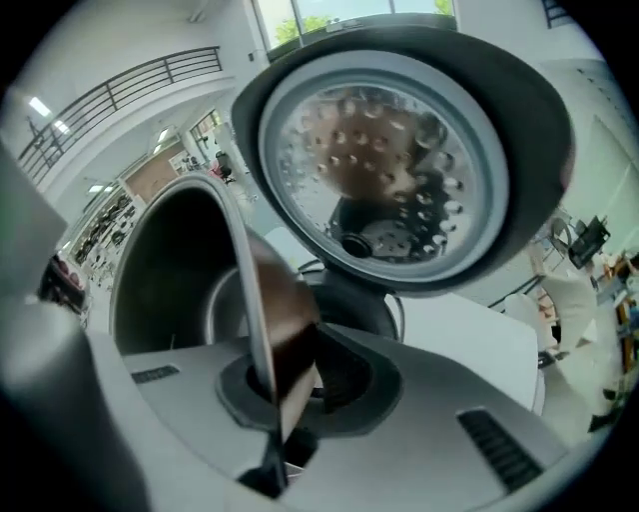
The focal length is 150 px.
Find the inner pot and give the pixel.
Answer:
[171, 281]

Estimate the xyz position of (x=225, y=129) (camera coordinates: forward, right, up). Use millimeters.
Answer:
(3031, -2511, 3315)

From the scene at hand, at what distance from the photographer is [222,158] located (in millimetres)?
3798

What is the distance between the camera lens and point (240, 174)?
4.071 m

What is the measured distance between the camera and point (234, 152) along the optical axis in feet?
11.469

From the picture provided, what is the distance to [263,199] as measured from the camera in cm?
248.4

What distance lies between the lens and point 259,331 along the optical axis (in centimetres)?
8.0

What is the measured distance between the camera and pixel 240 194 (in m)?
3.020

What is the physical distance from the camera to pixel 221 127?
3.020 metres

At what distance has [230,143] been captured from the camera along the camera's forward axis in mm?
3311
